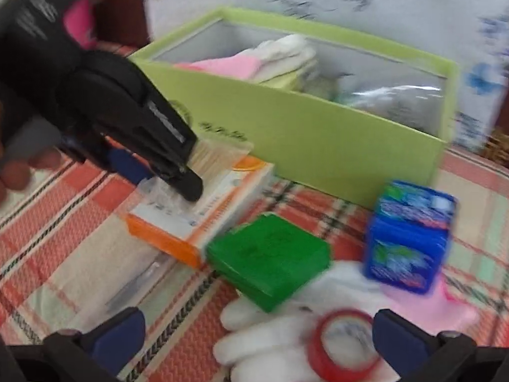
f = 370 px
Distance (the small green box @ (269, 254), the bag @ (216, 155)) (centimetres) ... 10.7
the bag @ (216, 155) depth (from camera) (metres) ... 0.302
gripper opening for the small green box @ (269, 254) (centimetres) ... 6.1
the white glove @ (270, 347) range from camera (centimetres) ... 21.9
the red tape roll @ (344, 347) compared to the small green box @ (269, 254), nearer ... red tape roll
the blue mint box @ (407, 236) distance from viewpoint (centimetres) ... 21.7
